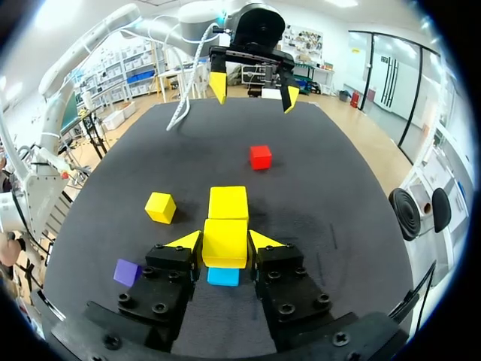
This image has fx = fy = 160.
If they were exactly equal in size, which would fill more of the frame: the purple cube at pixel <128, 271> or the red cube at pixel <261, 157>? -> the purple cube
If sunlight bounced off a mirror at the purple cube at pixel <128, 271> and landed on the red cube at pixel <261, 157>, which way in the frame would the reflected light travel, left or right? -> right
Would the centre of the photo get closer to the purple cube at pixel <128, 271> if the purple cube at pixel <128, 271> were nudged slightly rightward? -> yes
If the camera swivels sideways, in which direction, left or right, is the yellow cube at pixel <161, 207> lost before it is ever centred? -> right
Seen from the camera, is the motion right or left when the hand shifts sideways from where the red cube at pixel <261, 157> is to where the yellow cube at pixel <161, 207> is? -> left
